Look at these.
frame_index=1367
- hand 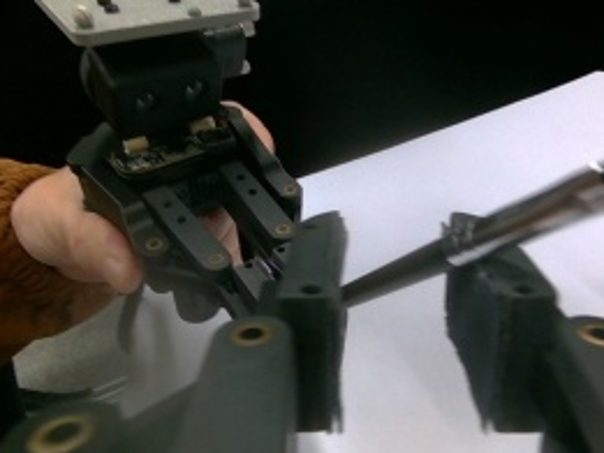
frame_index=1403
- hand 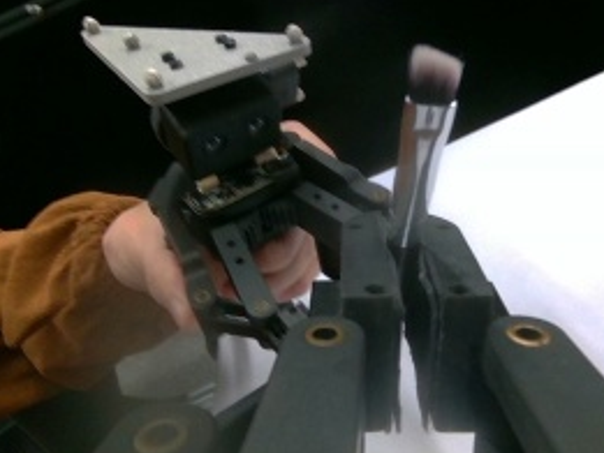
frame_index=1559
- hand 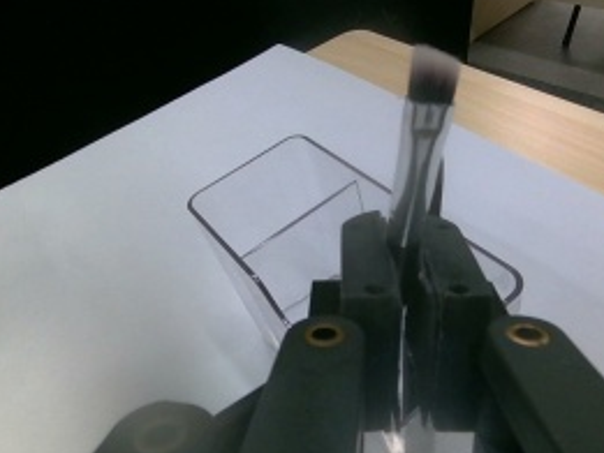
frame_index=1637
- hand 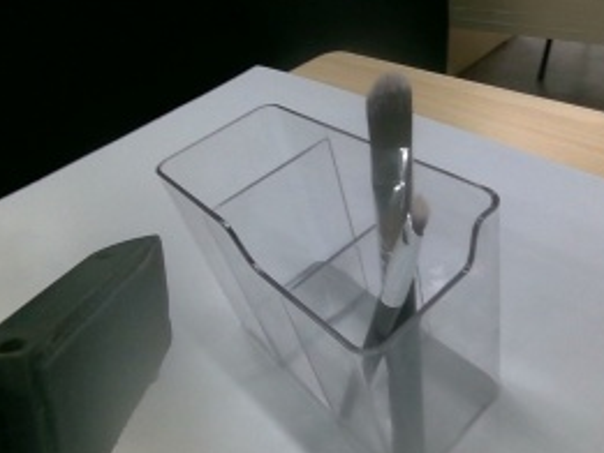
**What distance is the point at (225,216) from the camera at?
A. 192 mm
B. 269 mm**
A.

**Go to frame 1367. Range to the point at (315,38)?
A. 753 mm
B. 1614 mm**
A.

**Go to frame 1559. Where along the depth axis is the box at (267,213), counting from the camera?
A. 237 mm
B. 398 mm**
A.

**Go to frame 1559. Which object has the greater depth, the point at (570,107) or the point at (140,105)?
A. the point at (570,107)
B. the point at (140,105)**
B.

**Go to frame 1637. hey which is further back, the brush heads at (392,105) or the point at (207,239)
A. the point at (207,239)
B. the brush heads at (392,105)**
A.

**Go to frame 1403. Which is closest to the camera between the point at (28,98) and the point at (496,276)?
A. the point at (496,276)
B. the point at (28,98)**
A.

